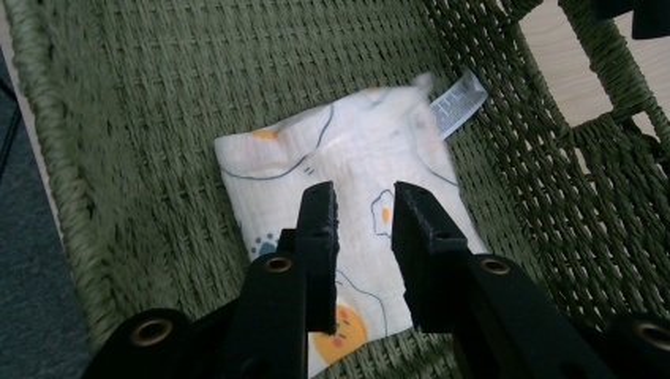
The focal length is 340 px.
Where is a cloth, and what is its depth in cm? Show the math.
Location: (361, 142)
Edge pixels: (317, 108), (394, 331)
Span in pixels = √((394 − 317)² + (331 − 108)²) = 236 px
Physical span ≈ 14.4 cm
Depth = focal length × physical span / span in pixels = 340 × 14.4 / 236 = 20.7 cm
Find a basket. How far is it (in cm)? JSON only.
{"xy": [154, 76], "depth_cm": 21.4}
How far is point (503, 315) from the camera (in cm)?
5.8
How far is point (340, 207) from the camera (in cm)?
20.9
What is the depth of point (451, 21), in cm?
28.1
